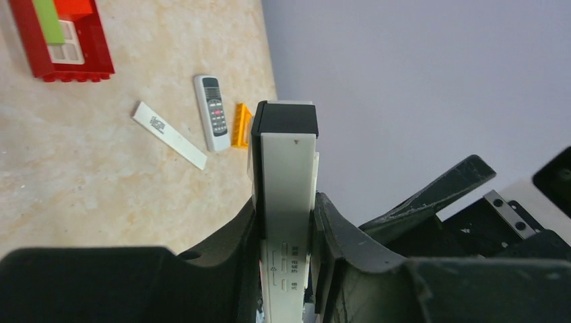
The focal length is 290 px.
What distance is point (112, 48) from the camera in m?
0.36

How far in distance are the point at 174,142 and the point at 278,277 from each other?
354 millimetres

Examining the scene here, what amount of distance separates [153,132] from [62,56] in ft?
0.44

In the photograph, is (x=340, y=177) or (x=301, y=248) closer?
(x=301, y=248)

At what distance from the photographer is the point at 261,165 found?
0.10 meters

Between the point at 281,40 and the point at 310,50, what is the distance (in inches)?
3.63

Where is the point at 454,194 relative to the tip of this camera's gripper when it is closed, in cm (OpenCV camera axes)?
(11.6, 0.4, 5.5)

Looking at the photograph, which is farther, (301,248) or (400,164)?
(400,164)

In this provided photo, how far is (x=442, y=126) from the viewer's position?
0.73 m

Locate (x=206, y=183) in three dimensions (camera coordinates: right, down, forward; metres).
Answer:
(-0.145, 0.038, 0.504)

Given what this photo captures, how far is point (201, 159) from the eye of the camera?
0.49 meters

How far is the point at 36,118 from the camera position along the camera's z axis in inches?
10.99

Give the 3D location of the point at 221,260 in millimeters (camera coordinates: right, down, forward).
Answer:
(-17, 24, 71)

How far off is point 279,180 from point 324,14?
783mm

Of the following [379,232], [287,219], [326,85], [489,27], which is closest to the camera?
[287,219]

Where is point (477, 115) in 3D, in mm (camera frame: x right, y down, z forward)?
(452, -112, 698)

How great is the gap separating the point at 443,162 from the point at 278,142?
76.6 cm

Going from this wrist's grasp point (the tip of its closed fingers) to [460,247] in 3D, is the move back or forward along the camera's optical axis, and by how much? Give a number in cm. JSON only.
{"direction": "forward", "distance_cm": 6.5}

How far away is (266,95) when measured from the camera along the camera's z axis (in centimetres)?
75.0

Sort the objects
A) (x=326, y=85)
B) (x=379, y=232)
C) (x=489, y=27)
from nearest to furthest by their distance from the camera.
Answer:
(x=379, y=232) → (x=489, y=27) → (x=326, y=85)

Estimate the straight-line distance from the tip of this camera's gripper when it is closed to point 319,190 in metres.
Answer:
0.76

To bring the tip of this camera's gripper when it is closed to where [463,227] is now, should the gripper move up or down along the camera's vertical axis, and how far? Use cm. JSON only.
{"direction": "down", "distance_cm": 3.1}

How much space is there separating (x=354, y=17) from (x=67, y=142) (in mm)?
695

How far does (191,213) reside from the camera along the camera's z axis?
46.6cm

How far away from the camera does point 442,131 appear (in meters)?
0.73

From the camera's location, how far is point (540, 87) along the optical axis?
64.1cm

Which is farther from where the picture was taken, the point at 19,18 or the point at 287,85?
the point at 287,85
